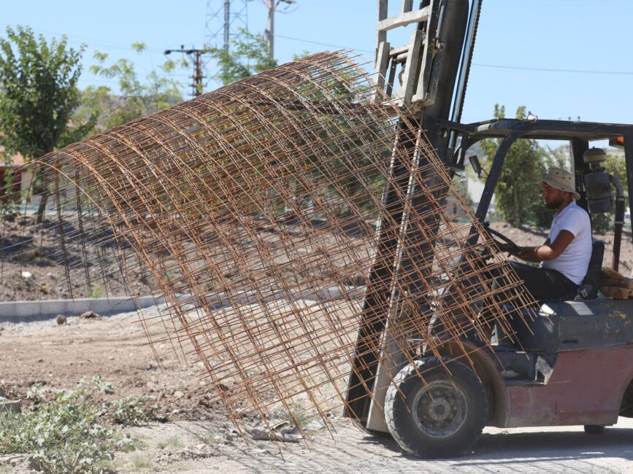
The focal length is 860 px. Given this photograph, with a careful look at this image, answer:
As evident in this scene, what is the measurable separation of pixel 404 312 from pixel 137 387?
3.51 metres

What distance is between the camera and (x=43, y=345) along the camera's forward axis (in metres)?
10.7

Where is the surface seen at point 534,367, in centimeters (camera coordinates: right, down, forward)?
(174, 105, 691)

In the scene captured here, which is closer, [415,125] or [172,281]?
[172,281]

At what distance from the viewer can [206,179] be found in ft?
20.5

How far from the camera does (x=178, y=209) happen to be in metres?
5.83

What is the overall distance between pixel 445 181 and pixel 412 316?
3.34 feet

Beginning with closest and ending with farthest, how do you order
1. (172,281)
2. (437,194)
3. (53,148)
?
(172,281), (437,194), (53,148)

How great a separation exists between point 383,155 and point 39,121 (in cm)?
1691

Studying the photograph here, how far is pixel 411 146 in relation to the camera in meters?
6.89

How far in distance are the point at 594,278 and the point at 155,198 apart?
372cm

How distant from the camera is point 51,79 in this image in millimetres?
22075

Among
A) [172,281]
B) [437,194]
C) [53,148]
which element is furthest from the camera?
[53,148]

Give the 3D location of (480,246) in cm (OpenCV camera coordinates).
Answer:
(119, 7, 624)

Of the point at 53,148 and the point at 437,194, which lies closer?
the point at 437,194

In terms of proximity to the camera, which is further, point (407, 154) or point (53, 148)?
point (53, 148)

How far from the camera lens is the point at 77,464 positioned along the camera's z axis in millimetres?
5571

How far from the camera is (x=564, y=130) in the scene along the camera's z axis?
7028 mm

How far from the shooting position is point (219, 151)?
6341mm

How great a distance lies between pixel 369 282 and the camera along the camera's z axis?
6.30 metres

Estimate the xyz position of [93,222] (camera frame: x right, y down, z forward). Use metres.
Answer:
(-1.97, -0.13, 7.57)

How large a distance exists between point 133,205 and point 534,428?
15.2 feet

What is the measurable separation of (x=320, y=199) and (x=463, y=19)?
222 cm
